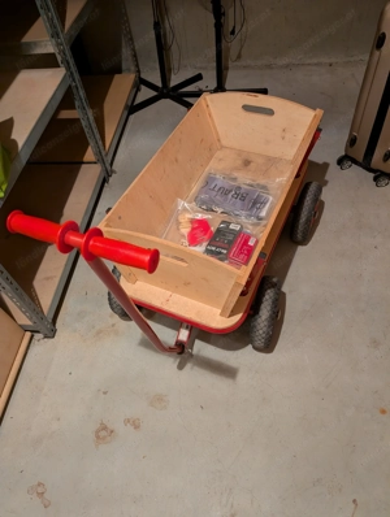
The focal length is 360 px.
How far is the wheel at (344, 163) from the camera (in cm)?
186.5
